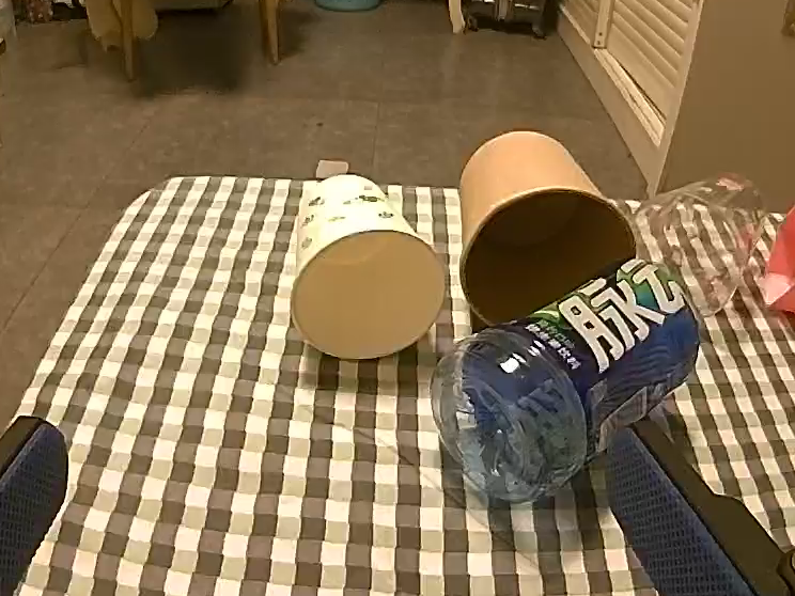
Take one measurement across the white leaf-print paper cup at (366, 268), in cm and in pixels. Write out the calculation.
Physical span ≈ 7.1 cm
Opposite edges: (293, 256), (446, 282)
Span in the image = √((446 − 293)² + (282 − 256)²) = 155 px
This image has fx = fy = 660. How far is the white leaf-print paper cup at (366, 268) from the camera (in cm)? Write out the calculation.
Distance from the camera = focal length × physical span / span in the image = 660 × 7.1 / 155 = 30.2 cm
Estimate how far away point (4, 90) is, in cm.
192.8
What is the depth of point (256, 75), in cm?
194.9
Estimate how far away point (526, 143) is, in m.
0.35
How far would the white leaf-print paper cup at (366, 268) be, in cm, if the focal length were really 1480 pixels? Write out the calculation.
Distance from the camera = focal length × physical span / span in the image = 1480 × 7.1 / 155 = 67.8 cm
